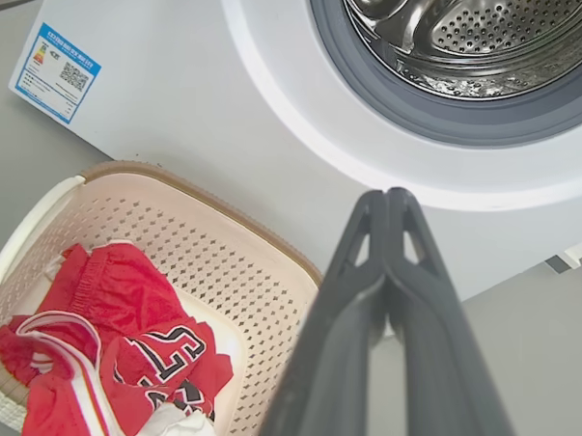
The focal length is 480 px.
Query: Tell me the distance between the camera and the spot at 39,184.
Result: About 23.9 inches.
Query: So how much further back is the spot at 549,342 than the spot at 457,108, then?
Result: The spot at 549,342 is 22.9 inches farther back.
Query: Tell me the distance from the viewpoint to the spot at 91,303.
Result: I'd say 20.9 inches.
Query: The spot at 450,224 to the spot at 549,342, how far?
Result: It's about 29.1 inches.
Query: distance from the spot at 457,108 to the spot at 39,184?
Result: 19.1 inches or so.
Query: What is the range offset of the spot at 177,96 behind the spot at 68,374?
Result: 5.9 inches farther.
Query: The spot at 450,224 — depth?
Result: Roughly 21.8 inches from the viewpoint.
